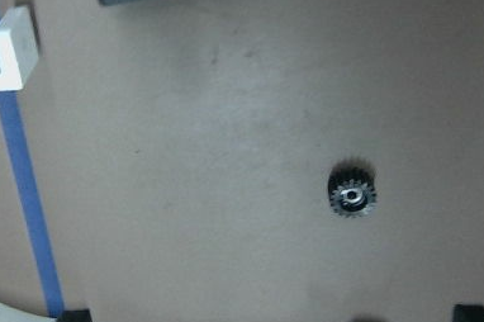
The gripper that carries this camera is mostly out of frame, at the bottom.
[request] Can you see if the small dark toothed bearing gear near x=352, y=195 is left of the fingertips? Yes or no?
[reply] No.
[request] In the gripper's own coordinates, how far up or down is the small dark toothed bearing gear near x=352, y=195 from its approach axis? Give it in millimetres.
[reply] 6 millimetres up.
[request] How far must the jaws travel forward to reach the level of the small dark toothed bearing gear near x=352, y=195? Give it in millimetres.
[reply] 111 millimetres.
